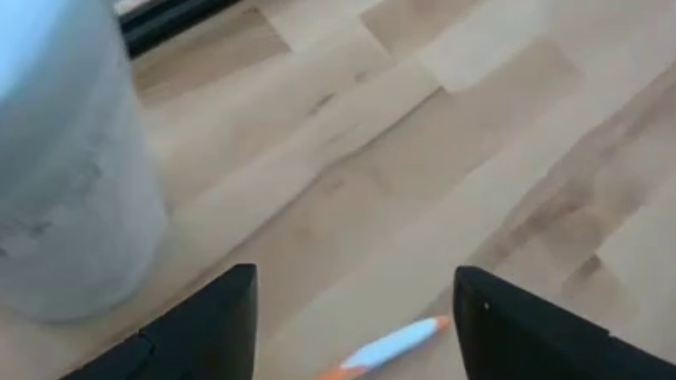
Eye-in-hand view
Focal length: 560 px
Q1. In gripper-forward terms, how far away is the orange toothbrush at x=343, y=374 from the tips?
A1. About 0.150 meters.

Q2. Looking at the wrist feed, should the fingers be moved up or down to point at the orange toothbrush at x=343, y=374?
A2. Down.

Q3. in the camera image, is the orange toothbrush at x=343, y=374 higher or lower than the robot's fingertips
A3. Lower.

